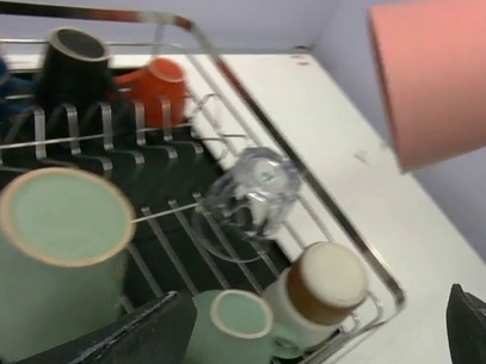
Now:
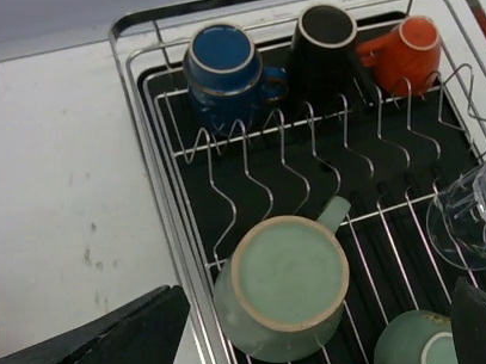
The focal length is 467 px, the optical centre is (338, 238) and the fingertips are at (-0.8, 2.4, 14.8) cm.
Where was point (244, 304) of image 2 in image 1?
[21, 244]
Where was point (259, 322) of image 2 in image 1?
[42, 261]
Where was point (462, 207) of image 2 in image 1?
[224, 194]
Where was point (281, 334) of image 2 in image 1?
[68, 275]
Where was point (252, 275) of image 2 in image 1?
[27, 216]
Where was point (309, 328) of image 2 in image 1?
[99, 264]
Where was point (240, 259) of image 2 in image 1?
[10, 203]
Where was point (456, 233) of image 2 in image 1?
[222, 227]
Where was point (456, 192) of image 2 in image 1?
[216, 190]
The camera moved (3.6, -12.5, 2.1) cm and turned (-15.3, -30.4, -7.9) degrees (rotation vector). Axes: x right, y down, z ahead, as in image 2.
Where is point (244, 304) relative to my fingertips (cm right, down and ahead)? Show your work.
Same point in image 1: (21, 244)
Lens distortion: small
With the camera's turn undone = (21, 244) rotated by (15.3, 30.4, 7.9) degrees = (312, 102)
Disparity in y = 102 − 304 = -202 px
Pixels from centre = 102 − 238 = -136 px
Depth = (focal length × move down − pixels from centre × move ahead) ÷ disparity = (467 × (-12.5) − (-136) × 2.1) ÷ (-202) = (-5837.5 − (-285.6)) ÷ (-202) = -5551.9 ÷ (-202) = 27.5 cm
Right of the camera = (x − centre x) × depth ÷ focal length = (244 − 338) × 27.5 ÷ 467 = -5.5 cm
Down from the camera = (y − centre y) × depth ÷ focal length = (304 − 238) × 27.5 ÷ 467 = 3.9 cm
Offset = (right, down, depth) − fingertips = (-5.5, 3.9, 27.5) − (-0.8, 2.4, 14.8) = (-4.7, 1.5, 12.7) cm
Between the fingers? no
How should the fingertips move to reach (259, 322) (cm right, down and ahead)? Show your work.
Same point in image 1: (42, 261)
Lens distortion: small
With the camera's turn undone = (42, 261) rotated by (15.3, 30.4, 7.9) degrees = (326, 118)
Disparity in y = 118 − 322 = -204 px
Pixels from centre = 118 − 238 = -120 px
Depth = (focal length × move down − pixels from centre × move ahead) ÷ disparity = (467 × (-12.5) − (-120) × 2.1) ÷ (-204) = (-5837.5 − (-252)) ÷ (-204) = -5585.5 ÷ (-204) = 27.4 cm
Right of the camera = (x − centre x) × depth ÷ focal length = (259 − 338) × 27.4 ÷ 467 = -4.6 cm
Down from the camera = (y − centre y) × depth ÷ focal length = (322 − 238) × 27.4 ÷ 467 = 4.9 cm
Offset = (right, down, depth) − fingertips = (-4.6, 4.9, 27.4) − (-0.8, 2.4, 14.8) = (-3.8, 2.5, 12.6) cm
Between the fingers? no
